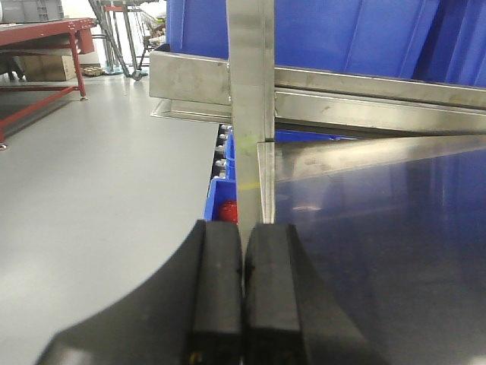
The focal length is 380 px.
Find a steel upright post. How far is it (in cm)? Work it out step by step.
Pixel: (250, 114)
Edge pixels: (233, 126), (273, 124)
Apparent span = √((273 - 233)² + (126 - 124)²) = 40 px
Real span ≈ 6.0 cm
Depth = focal length × real span / apparent span = 380 × 6.0 / 40 = 57.0 cm
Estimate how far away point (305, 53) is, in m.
0.649
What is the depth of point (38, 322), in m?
1.114
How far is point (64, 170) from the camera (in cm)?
206.9
